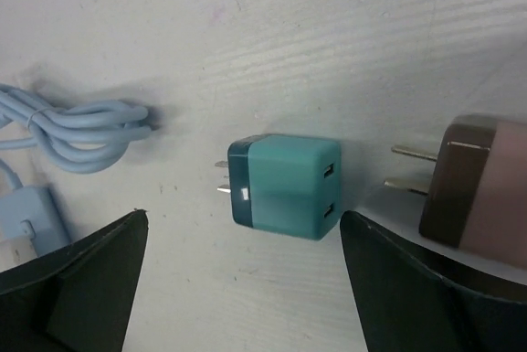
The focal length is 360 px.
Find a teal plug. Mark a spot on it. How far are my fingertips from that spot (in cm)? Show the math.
Where the fingertips would meet: pixel (243, 220), depth ≈ 14.9 cm
Teal plug: pixel (285, 186), depth ≈ 15.0 cm
Forward = object depth - fingertip depth = 15.0 - 14.9 = 0.1 cm
Right of the fingertips ≈ 1.8 cm
Down from the fingertips ≈ -1.4 cm
Total distance = √(forward² + right² + down²) = √(0.1² + 1.8² + (-1.4)²) = 2.3 cm
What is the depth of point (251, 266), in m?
0.22
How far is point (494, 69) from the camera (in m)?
0.12
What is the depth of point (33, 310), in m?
0.07
